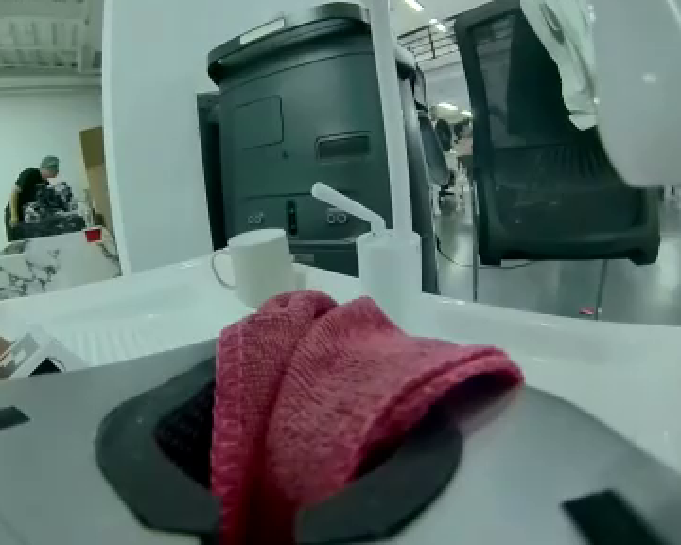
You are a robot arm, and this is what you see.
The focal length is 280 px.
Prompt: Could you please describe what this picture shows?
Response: A wrist-level view shows a reddish-pink cloth in front of a white sink with a mug and a pump bottle on it, with a large dark machine, a mesh chair and a person in the room behind.

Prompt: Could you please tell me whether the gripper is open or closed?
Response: I can't tell for certain, because the cloth covers the part where the gripper would close.

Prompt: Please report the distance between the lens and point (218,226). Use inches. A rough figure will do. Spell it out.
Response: thirty-three inches

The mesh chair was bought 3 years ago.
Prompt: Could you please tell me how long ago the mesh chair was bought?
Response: 3 years ago

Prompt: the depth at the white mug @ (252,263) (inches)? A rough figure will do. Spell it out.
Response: fourteen inches

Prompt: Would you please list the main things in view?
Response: Cloth, mug, pump bottle, sink, dark machine, mesh chair, person

